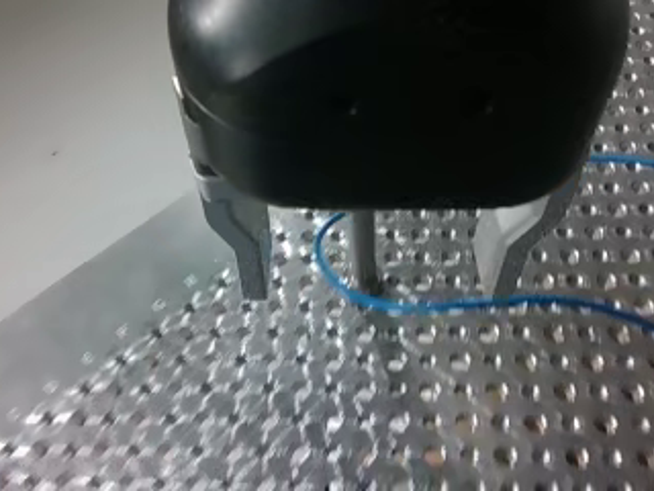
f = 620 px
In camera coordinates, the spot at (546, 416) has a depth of 260 mm.
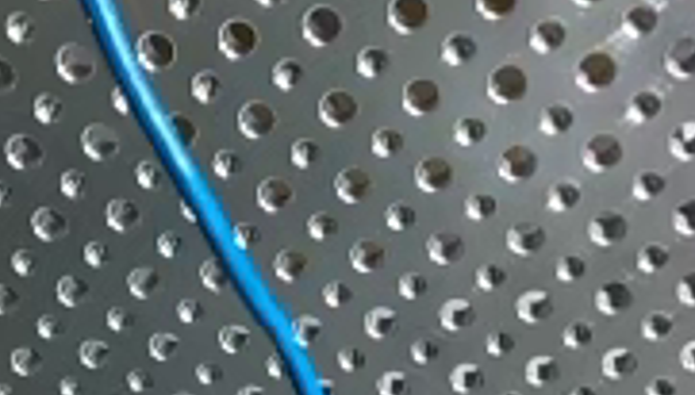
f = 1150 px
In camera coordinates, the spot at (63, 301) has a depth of 310 mm.
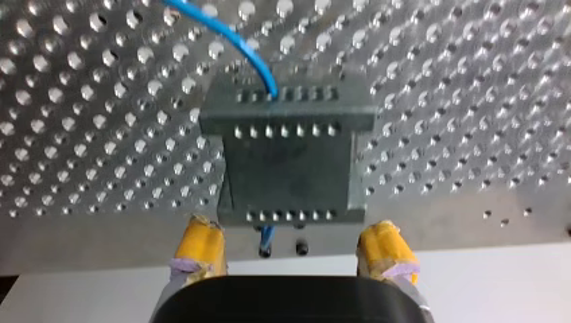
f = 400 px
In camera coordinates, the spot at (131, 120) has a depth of 255 mm.
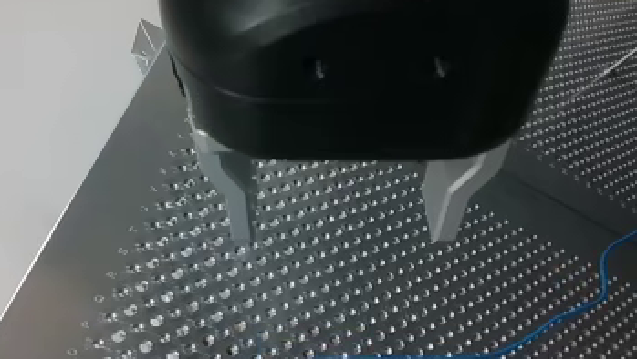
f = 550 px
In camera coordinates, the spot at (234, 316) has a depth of 421 mm.
